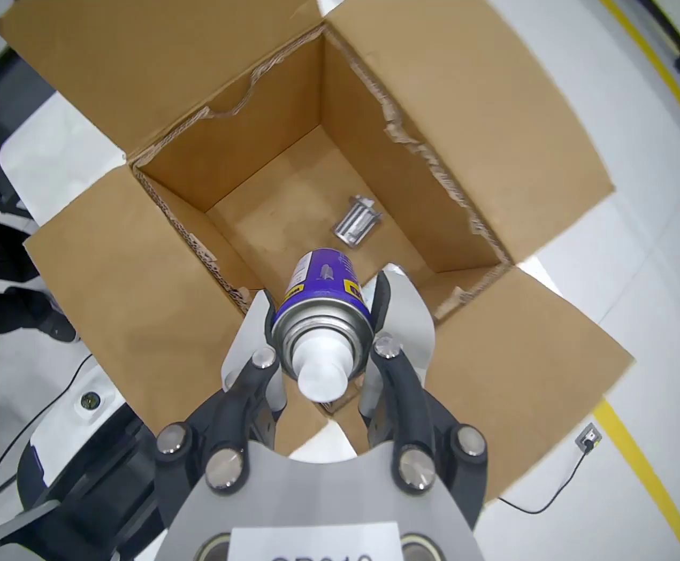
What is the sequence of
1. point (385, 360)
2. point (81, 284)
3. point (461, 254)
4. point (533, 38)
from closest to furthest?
point (385, 360)
point (81, 284)
point (461, 254)
point (533, 38)

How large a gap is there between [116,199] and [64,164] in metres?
0.29

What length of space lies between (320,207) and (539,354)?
311mm

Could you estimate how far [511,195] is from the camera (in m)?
0.24

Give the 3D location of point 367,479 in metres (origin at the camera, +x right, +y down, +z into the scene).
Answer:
(0.006, 0.043, 0.055)

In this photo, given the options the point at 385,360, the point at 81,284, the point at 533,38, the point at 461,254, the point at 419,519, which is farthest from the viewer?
the point at 533,38

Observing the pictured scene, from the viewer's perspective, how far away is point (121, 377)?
20.7 centimetres

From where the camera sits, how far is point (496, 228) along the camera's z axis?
246 millimetres

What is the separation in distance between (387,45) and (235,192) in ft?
0.86

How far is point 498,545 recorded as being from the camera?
3.381 ft

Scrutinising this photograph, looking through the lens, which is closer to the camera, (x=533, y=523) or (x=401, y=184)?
(x=401, y=184)

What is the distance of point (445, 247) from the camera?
0.32m

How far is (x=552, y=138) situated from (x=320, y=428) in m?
0.35

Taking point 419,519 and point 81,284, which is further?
point 81,284

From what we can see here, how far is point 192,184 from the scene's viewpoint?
0.30 m

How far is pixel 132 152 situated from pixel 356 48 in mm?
231

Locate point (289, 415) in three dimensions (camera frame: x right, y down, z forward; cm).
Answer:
(-4.6, 12.2, 23.0)

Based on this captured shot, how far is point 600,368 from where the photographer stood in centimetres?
19.6

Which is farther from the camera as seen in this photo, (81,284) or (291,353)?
(81,284)

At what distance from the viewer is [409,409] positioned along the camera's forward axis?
6.9 cm

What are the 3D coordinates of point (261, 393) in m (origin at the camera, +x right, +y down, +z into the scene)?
(-0.025, 0.035, 0.080)

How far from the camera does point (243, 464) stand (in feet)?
0.19

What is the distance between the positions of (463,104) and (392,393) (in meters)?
0.27
